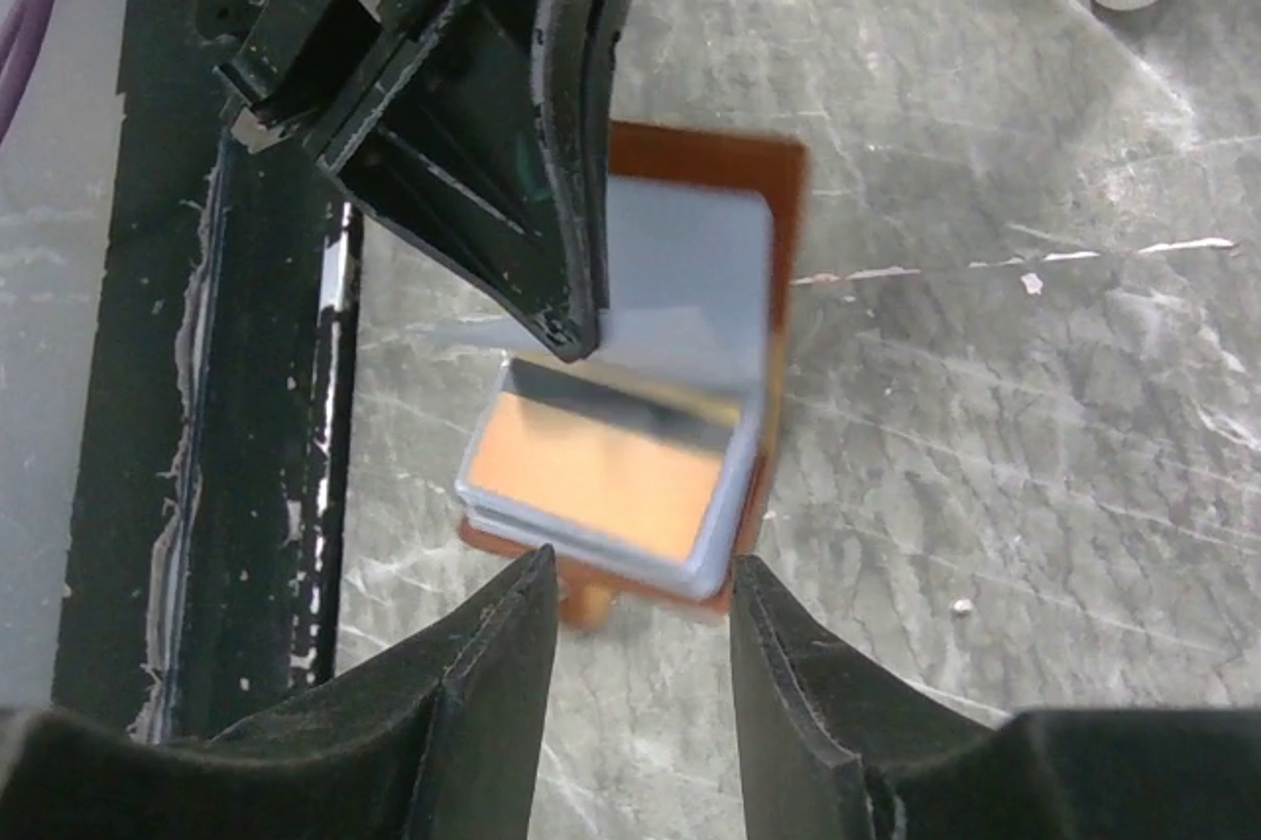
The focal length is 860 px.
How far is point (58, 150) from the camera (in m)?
0.40
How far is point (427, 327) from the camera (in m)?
0.34
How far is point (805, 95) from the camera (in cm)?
32.0
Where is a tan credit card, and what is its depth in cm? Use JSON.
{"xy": [600, 453], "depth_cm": 28.6}
